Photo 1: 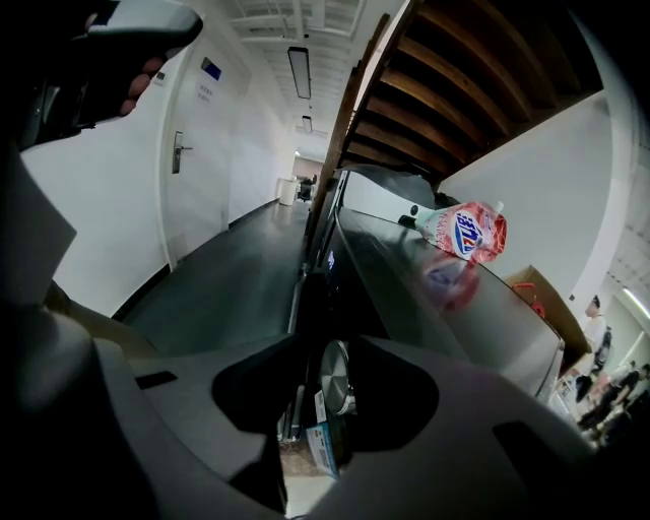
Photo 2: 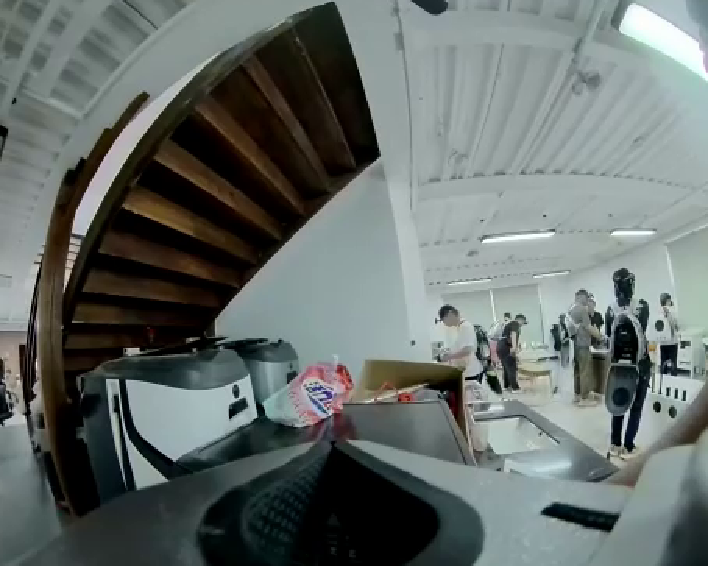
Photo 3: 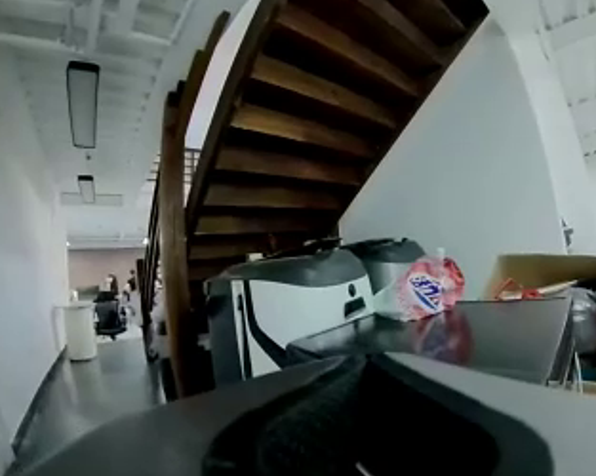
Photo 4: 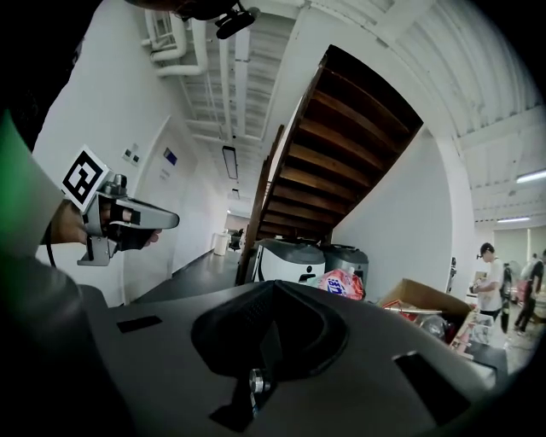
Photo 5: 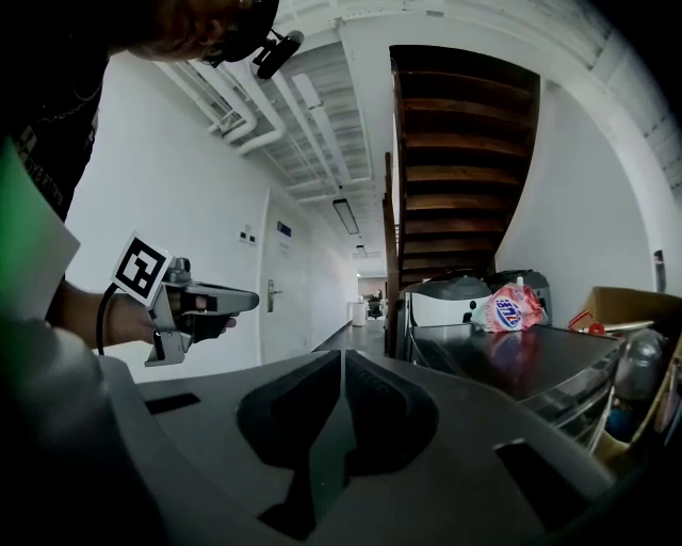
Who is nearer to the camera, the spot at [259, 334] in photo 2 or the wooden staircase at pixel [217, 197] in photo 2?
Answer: The wooden staircase at pixel [217, 197] in photo 2.
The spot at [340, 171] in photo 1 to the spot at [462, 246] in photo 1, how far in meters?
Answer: About 0.82 m.
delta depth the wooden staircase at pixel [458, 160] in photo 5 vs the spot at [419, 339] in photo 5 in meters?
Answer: About 0.52 m.
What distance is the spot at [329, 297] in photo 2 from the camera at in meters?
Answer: About 1.83 m.
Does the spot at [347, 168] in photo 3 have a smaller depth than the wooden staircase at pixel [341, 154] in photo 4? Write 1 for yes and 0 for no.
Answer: 0
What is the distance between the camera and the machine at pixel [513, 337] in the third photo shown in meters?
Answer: About 0.45 m.
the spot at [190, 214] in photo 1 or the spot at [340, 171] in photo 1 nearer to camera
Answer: The spot at [340, 171] in photo 1.
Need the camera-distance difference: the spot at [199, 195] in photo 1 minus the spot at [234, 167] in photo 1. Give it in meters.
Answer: About -0.48 m.
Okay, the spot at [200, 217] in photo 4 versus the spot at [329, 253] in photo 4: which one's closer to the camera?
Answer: The spot at [329, 253] in photo 4.
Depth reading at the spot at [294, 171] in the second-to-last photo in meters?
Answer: About 1.44 m.
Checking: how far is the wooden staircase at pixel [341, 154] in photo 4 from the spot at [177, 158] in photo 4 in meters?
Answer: About 2.09 m.
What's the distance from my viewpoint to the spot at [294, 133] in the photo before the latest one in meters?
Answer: About 1.04 m.
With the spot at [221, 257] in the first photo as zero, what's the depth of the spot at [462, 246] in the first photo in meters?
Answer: About -1.08 m.
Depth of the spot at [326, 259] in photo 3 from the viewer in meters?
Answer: About 1.10 m.
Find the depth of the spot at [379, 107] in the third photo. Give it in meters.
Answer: About 1.80 m.
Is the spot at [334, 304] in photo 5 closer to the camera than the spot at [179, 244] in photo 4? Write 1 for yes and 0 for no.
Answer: 0
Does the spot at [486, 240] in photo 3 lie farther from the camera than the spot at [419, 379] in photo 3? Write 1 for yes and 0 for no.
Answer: 1
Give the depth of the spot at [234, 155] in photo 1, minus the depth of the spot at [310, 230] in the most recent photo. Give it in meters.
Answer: -1.00 m.
